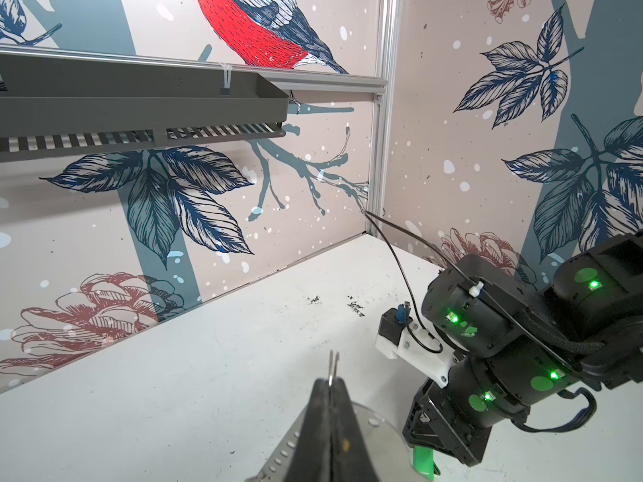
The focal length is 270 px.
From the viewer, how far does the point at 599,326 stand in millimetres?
195

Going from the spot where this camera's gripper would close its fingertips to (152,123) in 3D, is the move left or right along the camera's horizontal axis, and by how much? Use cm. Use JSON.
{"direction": "left", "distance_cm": 20.8}

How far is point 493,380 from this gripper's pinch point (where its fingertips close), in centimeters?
23.0

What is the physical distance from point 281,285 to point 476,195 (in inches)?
20.06

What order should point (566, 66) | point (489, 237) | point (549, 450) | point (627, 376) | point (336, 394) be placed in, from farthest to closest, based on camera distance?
point (489, 237) → point (566, 66) → point (549, 450) → point (627, 376) → point (336, 394)

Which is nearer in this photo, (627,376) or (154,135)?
(627,376)

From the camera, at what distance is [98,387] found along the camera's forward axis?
1.387ft

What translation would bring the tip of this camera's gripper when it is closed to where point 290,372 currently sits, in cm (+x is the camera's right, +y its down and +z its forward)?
(-5.0, 14.8, 34.8)

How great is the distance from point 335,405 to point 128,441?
421 millimetres

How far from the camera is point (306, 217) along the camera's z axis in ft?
2.48

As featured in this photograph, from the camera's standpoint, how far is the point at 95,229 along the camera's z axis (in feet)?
1.53

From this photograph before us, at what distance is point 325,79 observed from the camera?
0.60 meters

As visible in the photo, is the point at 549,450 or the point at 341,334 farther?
the point at 341,334

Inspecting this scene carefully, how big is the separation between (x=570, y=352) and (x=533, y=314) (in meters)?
0.03

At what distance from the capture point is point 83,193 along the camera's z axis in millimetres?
442

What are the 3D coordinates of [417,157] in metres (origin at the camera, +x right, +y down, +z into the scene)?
(0.265, -0.216, 0.739)

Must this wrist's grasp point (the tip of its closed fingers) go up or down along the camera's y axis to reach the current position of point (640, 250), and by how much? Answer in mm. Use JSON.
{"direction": "up", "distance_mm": 42}

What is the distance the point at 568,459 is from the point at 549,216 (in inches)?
15.88

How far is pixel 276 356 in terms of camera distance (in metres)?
0.47

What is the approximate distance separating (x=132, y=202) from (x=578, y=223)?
0.84 m

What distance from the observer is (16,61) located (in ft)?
1.05

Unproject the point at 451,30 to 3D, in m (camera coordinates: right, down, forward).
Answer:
(0.288, -0.435, 0.584)

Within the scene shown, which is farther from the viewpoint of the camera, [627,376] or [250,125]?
[250,125]

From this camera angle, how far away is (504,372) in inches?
9.37

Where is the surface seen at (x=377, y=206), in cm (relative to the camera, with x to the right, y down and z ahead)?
(18.5, -10.8, 89.2)

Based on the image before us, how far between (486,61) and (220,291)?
29.38 inches

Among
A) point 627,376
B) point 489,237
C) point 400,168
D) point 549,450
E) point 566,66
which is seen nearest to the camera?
point 627,376
